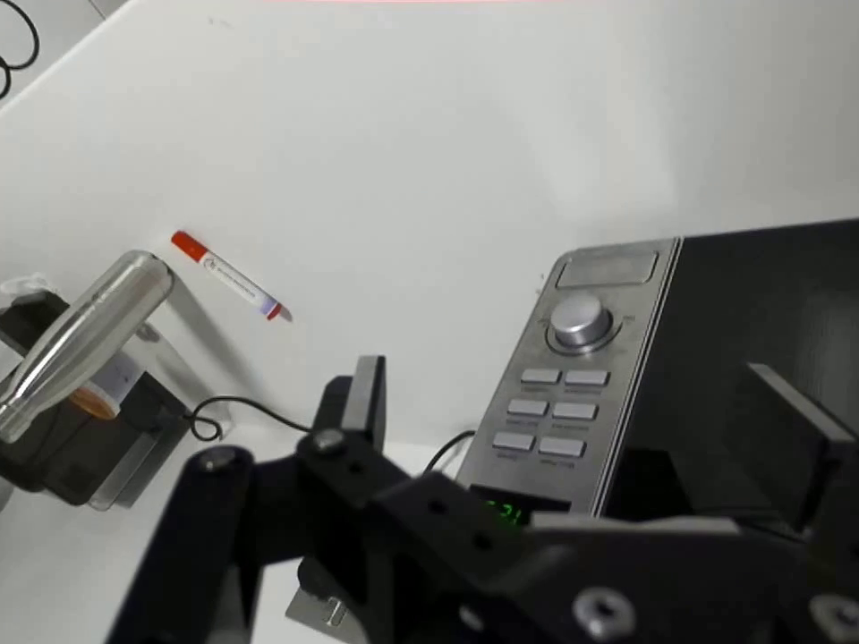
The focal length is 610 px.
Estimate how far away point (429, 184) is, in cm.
45.1
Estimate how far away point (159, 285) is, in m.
0.751
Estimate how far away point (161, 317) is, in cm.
88.9
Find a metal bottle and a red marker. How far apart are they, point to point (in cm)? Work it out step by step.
Metal bottle: at (85, 344), depth ≈ 68.6 cm
Red marker: at (227, 275), depth ≈ 68.3 cm
Difference in the image plane ≈ 17.8 cm
Depth difference = 68.6 − 68.3 = 0.3 cm
Total distance = √(difference in the image plane² + depth difference²) = √(17.8² + 0.3²) = 17.8 cm
